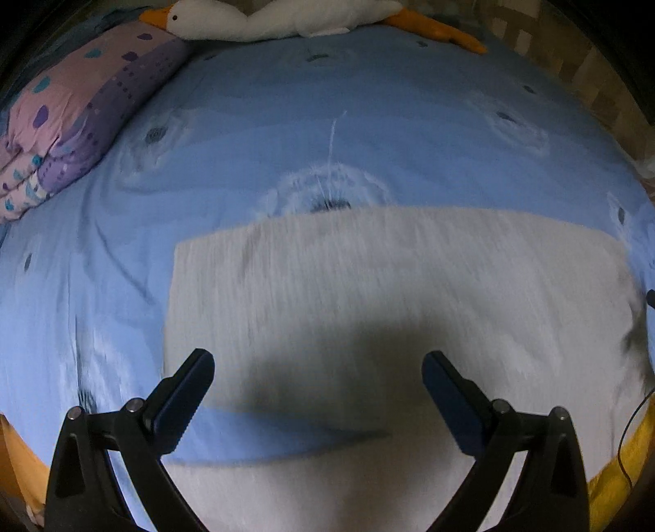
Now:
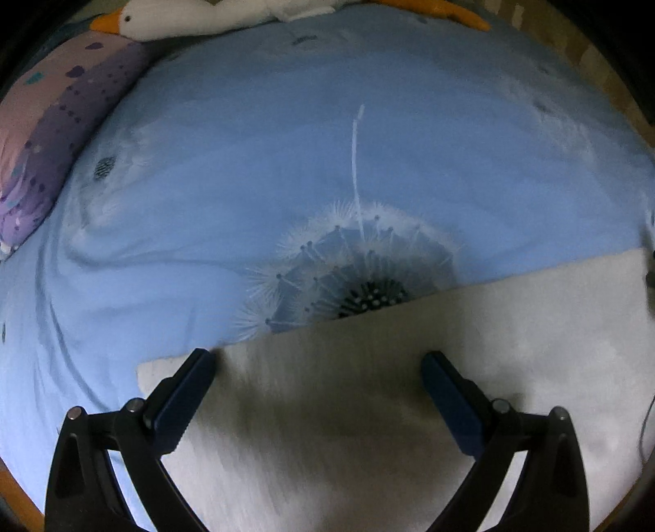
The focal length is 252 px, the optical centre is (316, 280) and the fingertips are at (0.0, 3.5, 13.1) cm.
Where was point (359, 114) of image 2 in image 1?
[342, 115]
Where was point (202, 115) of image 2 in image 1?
[236, 106]
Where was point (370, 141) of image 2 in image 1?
[344, 132]
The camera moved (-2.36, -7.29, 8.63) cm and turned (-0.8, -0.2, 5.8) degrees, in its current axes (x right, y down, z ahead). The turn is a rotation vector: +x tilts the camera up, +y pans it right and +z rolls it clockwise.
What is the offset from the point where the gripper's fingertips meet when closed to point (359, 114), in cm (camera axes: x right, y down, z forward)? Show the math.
In image 1: (342, 115)
Lens distortion: too large to triangulate
Estimated depth ≈ 16.9 cm
Right of the camera ≈ 3.5 cm
Down from the camera ≈ -13.3 cm
Offset = (right, down, depth) - fingertips = (3.5, -13.3, 16.9) - (0.0, 3.5, 13.1) = (3.5, -16.8, 3.8) cm
Between the fingers? no
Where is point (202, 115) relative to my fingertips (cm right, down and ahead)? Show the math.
In image 1: (236, 106)
Lens distortion: too large to triangulate
Estimated depth ≈ 19.5 cm
Right of the camera ≈ -11.6 cm
Down from the camera ≈ -16.7 cm
Offset = (right, down, depth) - fingertips = (-11.6, -16.7, 19.5) - (0.0, 3.5, 13.1) = (-11.6, -20.2, 6.4) cm
Between the fingers? no
